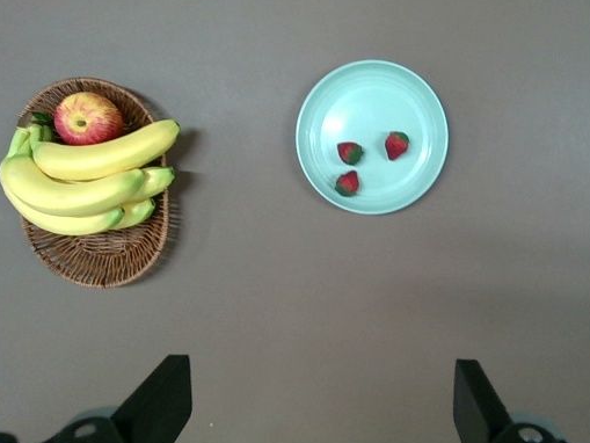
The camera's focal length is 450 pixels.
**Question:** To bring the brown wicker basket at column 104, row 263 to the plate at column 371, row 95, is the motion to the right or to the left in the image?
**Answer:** right

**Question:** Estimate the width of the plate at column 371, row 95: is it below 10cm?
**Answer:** no

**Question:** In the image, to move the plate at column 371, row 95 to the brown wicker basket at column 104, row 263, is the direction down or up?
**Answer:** down

